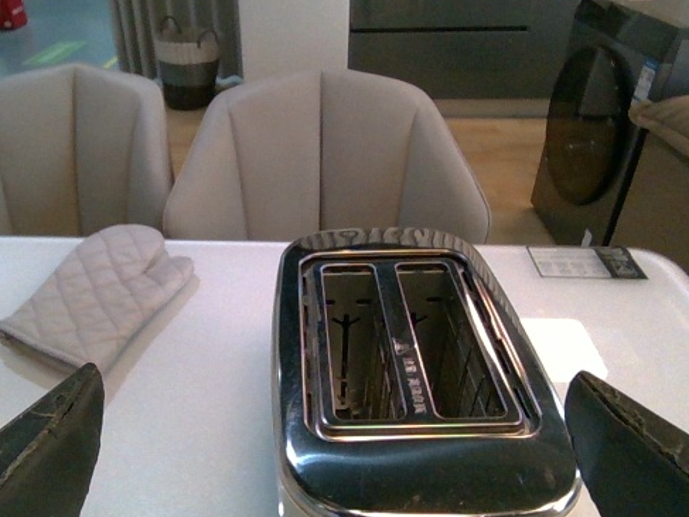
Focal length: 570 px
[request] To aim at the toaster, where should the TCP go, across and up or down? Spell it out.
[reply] two inches to the right, six inches down
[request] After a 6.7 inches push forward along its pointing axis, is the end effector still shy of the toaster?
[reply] no
